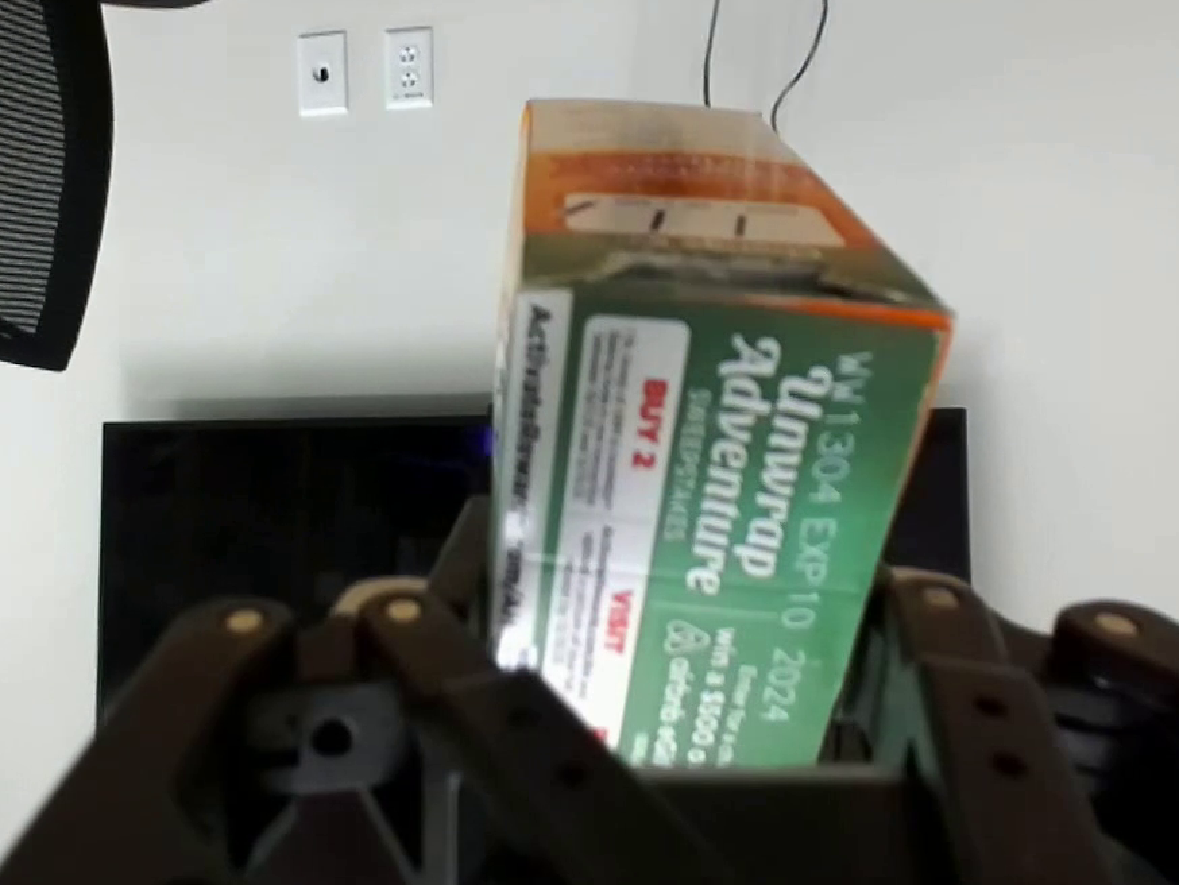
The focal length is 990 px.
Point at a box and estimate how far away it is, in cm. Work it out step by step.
Pixel: (727, 335)
Opposite edges: (497, 417), (910, 462)
Apparent size = √((910 - 497)² + (462 - 417)²) = 415 px
Actual size ≈ 4.9 cm
Distance = focal length · actual size / apparent size = 990 · 4.9 / 415 = 11.7 cm
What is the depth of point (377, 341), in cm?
153.2
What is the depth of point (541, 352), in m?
0.111
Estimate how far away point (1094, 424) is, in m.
1.273
